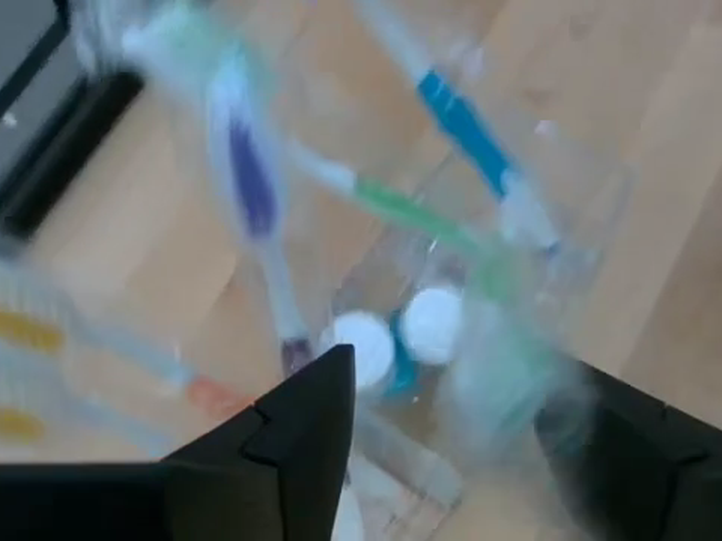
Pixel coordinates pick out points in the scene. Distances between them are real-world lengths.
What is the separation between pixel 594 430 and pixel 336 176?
0.20 meters

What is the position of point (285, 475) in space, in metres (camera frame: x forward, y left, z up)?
(0.061, 0.009, -0.026)

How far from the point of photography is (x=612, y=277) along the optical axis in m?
0.22

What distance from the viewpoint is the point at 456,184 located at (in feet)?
0.81

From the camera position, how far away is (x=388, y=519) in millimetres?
216

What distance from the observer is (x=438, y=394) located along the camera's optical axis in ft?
0.73

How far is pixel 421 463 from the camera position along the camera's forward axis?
218 mm

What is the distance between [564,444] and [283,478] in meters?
0.05

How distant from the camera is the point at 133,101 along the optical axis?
28.9cm

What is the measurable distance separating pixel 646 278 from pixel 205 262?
0.22 m

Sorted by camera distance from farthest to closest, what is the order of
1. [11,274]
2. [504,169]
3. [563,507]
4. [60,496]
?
[11,274] → [563,507] → [504,169] → [60,496]

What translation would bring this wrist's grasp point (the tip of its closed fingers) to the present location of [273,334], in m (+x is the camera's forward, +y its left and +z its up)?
(0.136, 0.061, -0.012)

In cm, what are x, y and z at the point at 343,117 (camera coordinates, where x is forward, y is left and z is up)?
(26.6, 0.9, 8.3)

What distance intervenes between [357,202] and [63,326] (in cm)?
16.7

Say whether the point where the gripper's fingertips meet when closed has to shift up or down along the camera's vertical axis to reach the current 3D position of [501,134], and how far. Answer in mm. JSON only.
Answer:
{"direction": "up", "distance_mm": 91}

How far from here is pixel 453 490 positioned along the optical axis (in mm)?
214

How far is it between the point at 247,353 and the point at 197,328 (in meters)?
0.03

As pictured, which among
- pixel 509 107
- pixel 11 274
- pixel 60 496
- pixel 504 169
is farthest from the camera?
pixel 11 274

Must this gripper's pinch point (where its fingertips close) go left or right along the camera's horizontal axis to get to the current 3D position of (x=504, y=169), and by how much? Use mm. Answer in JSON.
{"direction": "right", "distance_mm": 35}

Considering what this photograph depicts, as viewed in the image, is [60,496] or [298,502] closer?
[60,496]

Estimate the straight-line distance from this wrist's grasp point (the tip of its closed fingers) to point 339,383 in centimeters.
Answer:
3.1

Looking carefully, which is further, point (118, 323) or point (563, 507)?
point (118, 323)

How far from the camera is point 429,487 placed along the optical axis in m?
0.22

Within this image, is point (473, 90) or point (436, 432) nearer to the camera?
point (436, 432)

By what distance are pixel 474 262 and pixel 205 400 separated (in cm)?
14.8

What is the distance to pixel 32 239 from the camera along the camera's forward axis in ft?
0.92

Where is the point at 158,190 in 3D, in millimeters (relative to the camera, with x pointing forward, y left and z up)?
(274, 110, 44)
